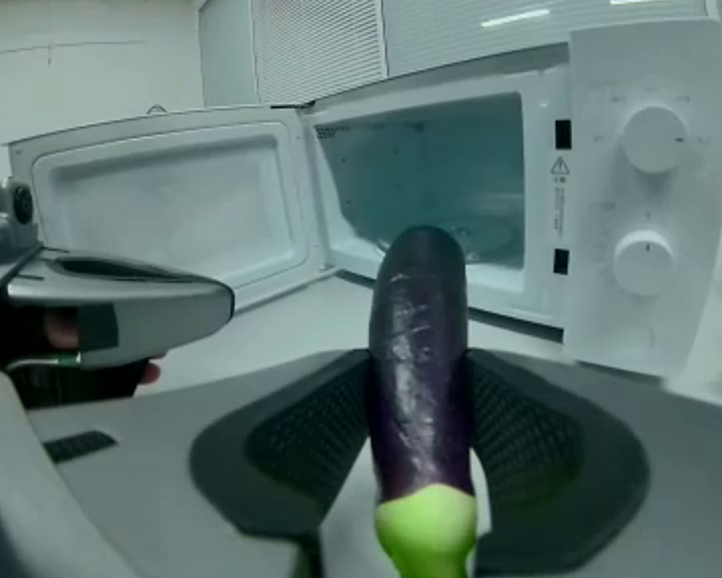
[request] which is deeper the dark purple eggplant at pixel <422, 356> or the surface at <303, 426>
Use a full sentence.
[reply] Between the dark purple eggplant at pixel <422, 356> and the surface at <303, 426>, the object deeper in the scene is the dark purple eggplant at pixel <422, 356>.
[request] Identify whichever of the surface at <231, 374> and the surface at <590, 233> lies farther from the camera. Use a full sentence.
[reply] Seen from the camera, of the surface at <231, 374> and the surface at <590, 233> the further one is the surface at <231, 374>.
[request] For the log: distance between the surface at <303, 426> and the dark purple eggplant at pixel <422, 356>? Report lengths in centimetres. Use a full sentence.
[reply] The 3D distance between the surface at <303, 426> and the dark purple eggplant at pixel <422, 356> comes to 4.6cm.
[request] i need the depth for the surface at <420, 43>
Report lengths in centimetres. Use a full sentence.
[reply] From the viewpoint of this photo, the surface at <420, 43> is 79.9cm away.
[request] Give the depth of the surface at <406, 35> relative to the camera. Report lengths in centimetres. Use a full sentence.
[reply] The distance between the camera and the surface at <406, 35> comes out to 81.8cm.
